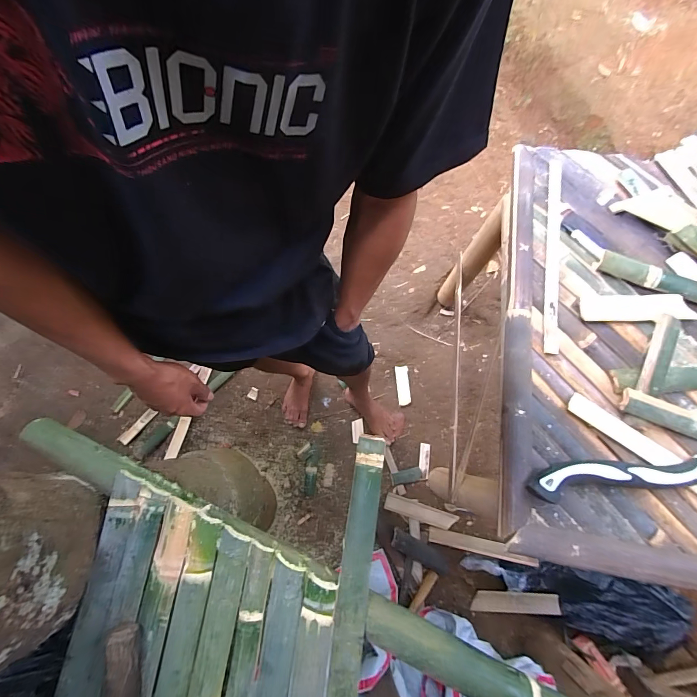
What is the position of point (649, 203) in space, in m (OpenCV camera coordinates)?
(0.591, -0.286, 0.701)

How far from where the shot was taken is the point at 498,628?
3.362ft

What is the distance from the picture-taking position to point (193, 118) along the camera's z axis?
0.207 meters

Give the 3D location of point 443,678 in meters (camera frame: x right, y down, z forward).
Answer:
(0.112, 0.392, 0.411)

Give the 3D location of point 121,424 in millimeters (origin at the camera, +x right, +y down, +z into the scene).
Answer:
(-781, 263, 1150)

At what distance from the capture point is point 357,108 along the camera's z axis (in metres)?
0.240

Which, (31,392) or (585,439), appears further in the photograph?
(31,392)

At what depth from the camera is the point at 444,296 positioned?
1.346 m

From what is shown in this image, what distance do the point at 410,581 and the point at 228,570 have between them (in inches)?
31.74

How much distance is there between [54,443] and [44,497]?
113 millimetres

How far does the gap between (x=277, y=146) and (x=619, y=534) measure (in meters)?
0.694

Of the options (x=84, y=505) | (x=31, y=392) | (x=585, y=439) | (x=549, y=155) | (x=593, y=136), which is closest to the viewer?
(x=84, y=505)

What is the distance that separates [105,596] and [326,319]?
468mm

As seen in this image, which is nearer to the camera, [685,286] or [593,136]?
[685,286]

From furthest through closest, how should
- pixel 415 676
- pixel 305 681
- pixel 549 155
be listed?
pixel 415 676, pixel 549 155, pixel 305 681

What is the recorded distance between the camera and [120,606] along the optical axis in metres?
0.425

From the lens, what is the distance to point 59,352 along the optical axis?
1228 millimetres

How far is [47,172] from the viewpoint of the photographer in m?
0.198

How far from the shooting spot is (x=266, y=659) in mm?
411

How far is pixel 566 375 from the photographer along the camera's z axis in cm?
60.9

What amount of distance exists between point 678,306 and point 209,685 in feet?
3.004

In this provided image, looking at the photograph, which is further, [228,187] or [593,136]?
[593,136]

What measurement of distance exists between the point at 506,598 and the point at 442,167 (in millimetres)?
1195
